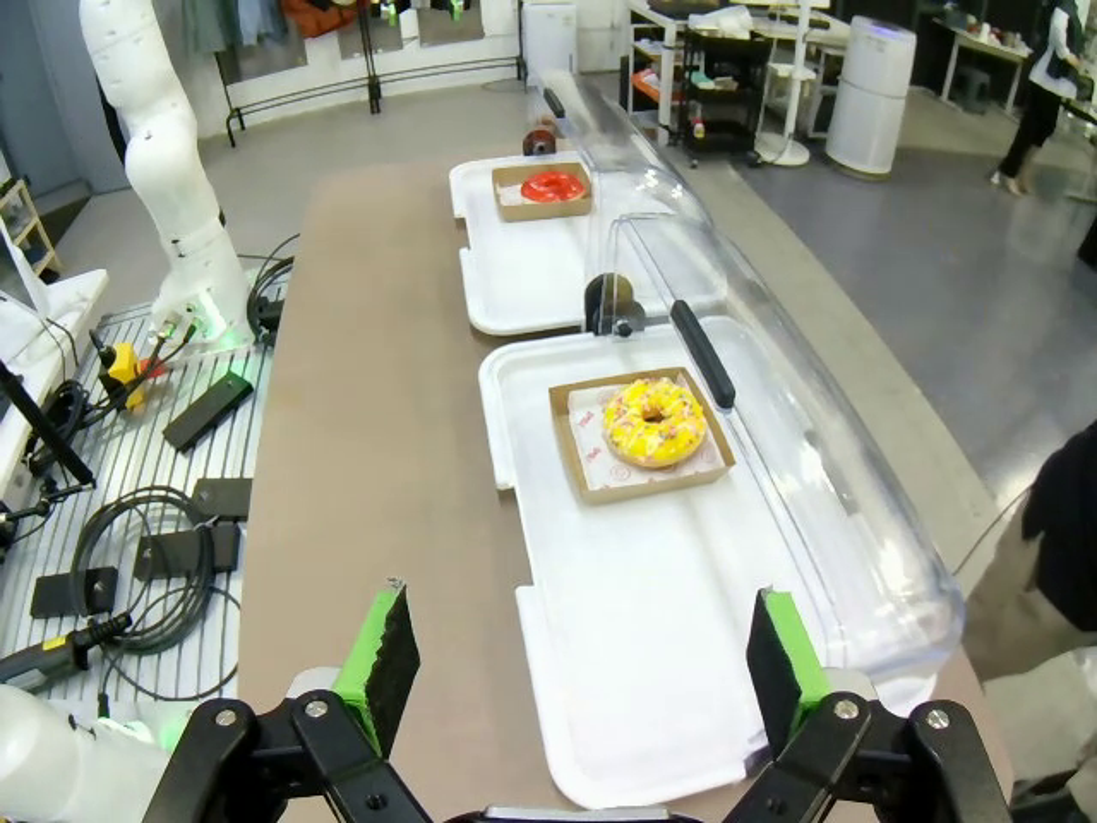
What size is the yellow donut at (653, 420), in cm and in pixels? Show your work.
Actual size: about 9.4 cm
Edges: (604, 422), (705, 422)
Size in pixels = 705 - 604 = 101 px
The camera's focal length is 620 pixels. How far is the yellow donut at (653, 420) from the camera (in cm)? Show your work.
Depth = focal length * actual size / size in pixels = 620 * 9.4 / 101 = 57.7 cm
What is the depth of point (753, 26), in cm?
265.5
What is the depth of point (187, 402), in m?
0.857
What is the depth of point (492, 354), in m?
0.637
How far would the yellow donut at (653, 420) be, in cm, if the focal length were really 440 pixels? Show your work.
Depth = focal length * actual size / size in pixels = 440 * 9.4 / 101 = 41.0 cm
